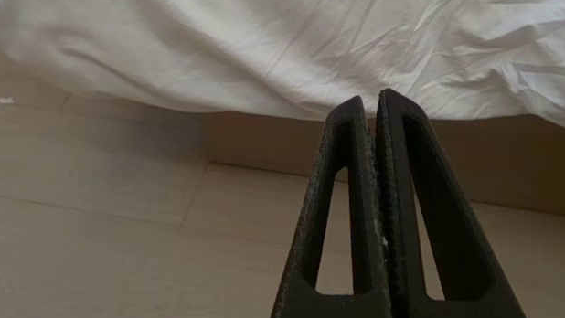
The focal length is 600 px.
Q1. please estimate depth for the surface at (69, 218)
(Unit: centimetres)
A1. 95.4

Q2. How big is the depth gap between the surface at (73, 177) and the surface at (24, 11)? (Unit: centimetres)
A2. 37.2

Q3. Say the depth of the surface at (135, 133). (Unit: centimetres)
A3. 106.4

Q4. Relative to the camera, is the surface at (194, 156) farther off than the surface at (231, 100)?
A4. Yes

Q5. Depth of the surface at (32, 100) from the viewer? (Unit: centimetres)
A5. 113.8

